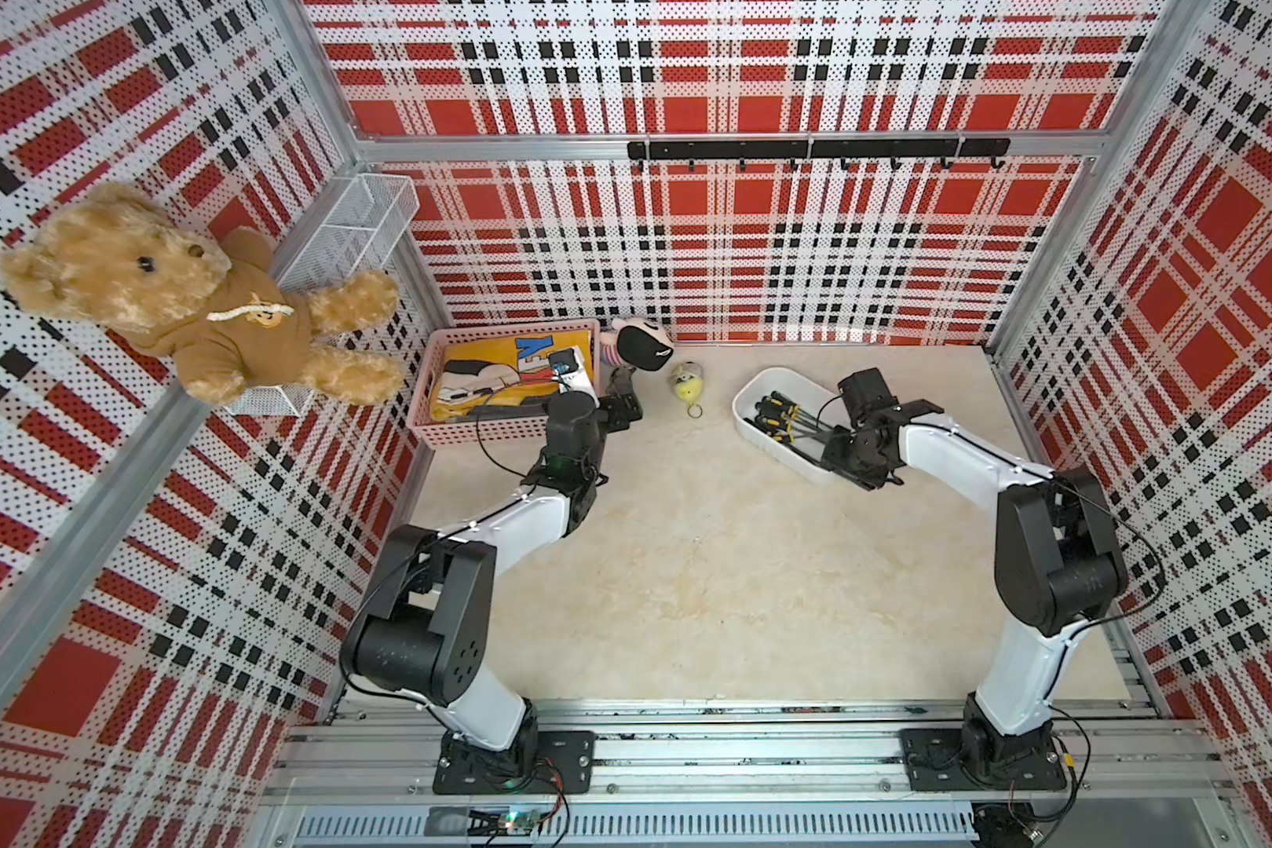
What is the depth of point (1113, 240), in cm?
94.2
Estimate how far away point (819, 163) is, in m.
0.97
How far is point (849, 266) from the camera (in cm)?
115.0
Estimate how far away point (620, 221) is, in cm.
105.3
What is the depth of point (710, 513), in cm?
99.2
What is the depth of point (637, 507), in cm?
99.6
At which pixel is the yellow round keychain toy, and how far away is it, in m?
(686, 381), 1.117 m
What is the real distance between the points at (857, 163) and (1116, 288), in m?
0.47
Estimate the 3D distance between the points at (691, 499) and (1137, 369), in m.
0.74
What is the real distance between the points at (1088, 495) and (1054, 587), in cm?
8.8
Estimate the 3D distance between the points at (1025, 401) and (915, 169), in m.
0.55
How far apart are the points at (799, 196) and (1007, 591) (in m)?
0.74
